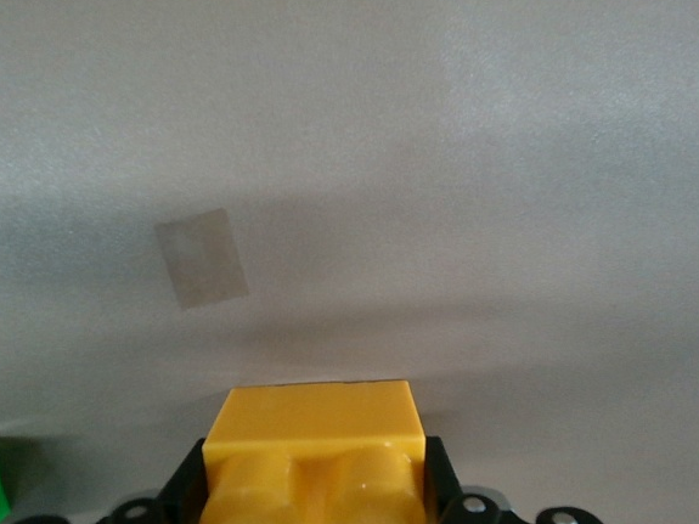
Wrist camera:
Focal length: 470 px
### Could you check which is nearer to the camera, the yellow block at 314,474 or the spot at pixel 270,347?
yellow block at 314,474

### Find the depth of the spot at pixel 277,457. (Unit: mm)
131

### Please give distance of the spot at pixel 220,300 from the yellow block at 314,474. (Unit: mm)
66

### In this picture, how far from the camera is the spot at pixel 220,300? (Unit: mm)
162

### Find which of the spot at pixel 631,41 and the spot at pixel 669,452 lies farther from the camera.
spot at pixel 669,452

